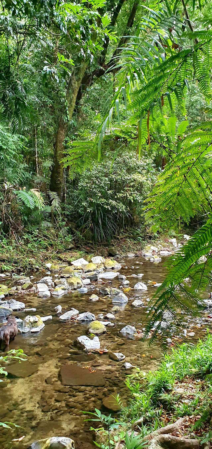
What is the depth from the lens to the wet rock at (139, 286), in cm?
513.3
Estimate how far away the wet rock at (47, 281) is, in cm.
546.9
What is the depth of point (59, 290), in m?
5.027
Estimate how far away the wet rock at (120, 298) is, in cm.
451.6
